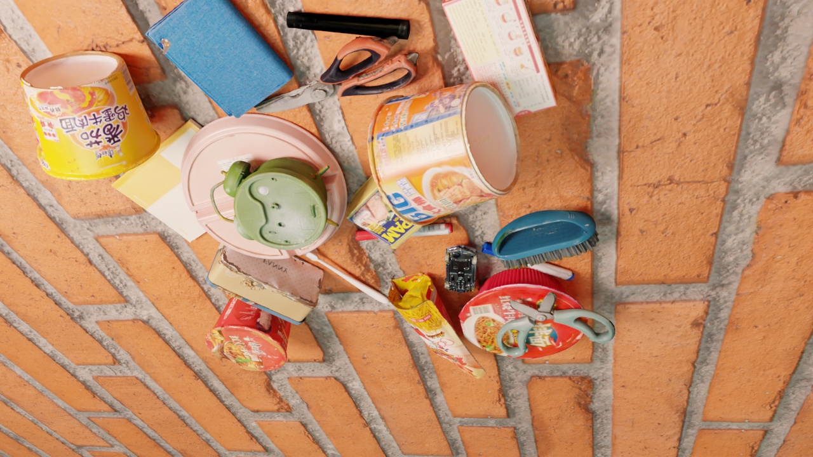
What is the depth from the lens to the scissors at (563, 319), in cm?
87.1
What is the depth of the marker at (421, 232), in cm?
84.9
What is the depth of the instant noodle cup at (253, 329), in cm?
99.7
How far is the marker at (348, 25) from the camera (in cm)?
61.8
